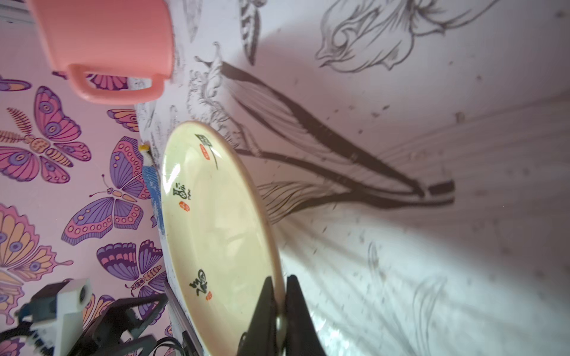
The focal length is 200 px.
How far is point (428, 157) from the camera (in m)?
0.084
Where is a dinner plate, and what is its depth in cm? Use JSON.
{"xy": [222, 249], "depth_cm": 15.0}
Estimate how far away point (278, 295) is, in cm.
8.1
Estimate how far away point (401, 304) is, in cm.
10.3
